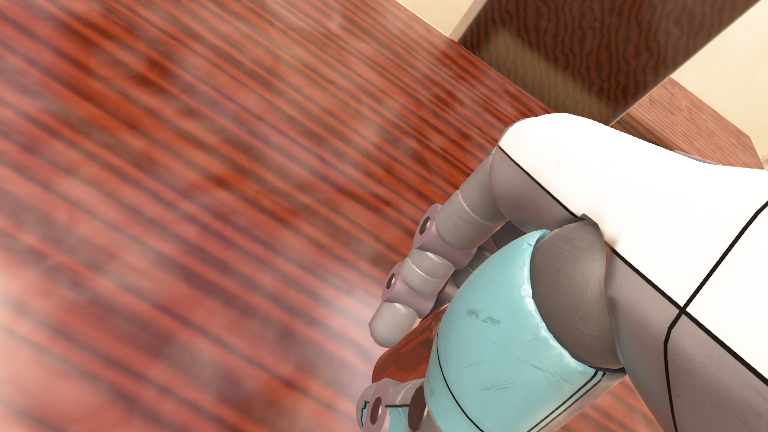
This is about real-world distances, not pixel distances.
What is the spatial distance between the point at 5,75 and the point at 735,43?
2.390m

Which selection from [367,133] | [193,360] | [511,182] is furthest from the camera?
[367,133]

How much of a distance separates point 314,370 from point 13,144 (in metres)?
0.209

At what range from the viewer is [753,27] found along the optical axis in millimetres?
1847

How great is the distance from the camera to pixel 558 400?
0.097m

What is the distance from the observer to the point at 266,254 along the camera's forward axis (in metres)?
0.297

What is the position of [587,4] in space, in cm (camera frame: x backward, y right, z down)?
(-63.0, 27.2, -28.3)

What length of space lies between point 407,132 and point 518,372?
0.357m

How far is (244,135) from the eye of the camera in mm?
342

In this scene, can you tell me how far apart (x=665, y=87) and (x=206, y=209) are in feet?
5.056

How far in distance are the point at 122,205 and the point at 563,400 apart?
259 mm

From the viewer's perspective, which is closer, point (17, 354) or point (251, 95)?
point (17, 354)

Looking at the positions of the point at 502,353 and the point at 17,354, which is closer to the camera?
the point at 502,353

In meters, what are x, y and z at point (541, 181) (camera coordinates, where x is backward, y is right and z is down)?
(-0.116, 0.039, -0.008)

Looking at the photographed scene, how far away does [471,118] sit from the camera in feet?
1.655

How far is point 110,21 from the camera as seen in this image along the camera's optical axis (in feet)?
1.117

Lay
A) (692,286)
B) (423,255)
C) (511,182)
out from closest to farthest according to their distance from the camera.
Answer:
(692,286) < (511,182) < (423,255)

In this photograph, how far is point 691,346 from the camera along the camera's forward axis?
0.067m

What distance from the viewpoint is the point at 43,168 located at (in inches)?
10.26

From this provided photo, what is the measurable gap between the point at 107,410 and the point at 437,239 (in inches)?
6.67

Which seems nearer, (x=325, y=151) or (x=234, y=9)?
(x=325, y=151)

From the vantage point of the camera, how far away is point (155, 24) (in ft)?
1.181

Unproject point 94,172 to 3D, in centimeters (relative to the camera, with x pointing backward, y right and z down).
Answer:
(-27.3, -16.8, -2.5)
